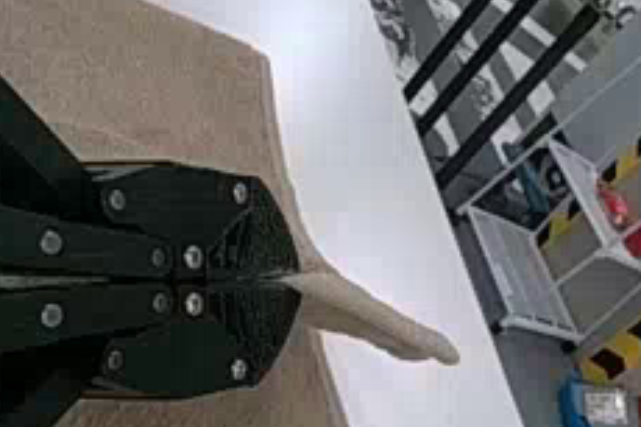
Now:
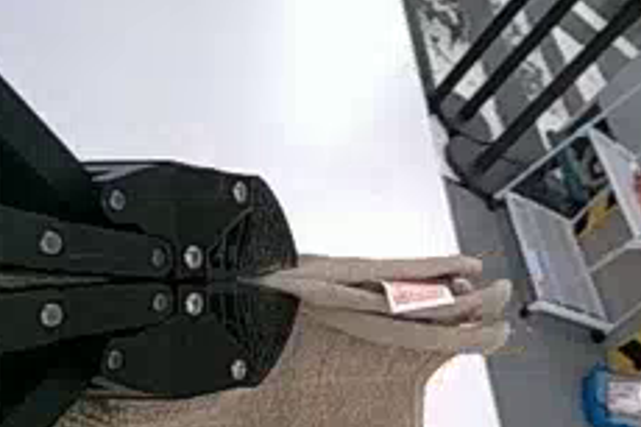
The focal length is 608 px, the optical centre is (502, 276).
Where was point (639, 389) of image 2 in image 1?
[615, 398]
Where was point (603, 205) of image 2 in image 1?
[564, 215]
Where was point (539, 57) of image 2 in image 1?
[489, 72]
